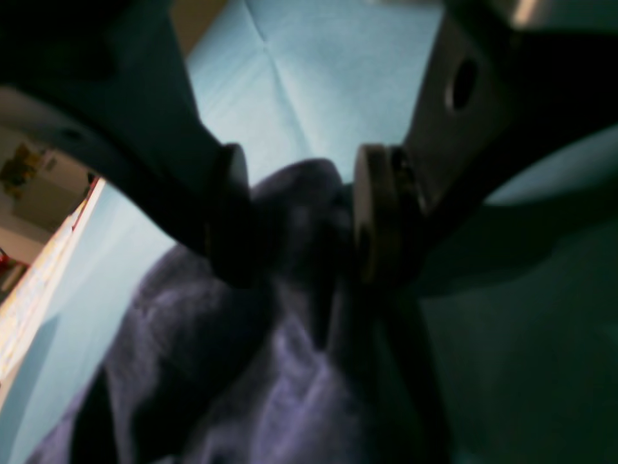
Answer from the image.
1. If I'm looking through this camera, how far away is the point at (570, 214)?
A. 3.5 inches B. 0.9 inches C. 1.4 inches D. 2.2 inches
A. 3.5 inches
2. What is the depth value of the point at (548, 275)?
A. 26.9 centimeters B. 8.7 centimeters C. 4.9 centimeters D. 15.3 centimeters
B. 8.7 centimeters
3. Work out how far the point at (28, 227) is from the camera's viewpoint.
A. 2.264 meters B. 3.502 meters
B. 3.502 meters
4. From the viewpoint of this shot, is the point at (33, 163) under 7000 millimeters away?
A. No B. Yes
B. Yes
